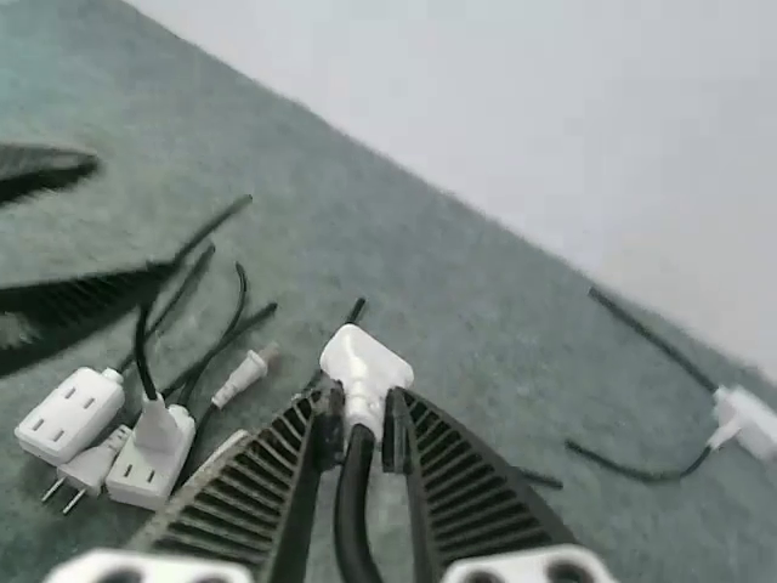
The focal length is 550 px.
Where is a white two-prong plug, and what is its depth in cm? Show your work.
Position in the image: (85, 473)
Endpoints: (79, 454), (101, 487)
Size in the image = sqrt((101 - 79)**2 + (487 - 454)**2) = 40 px
Actual size ~ 2.1 cm
Depth = focal length * actual size / size in the image = 550 * 2.1 / 40 = 28.9 cm
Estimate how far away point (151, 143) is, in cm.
46.6
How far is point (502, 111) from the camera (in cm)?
43.8
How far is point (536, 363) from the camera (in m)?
0.411
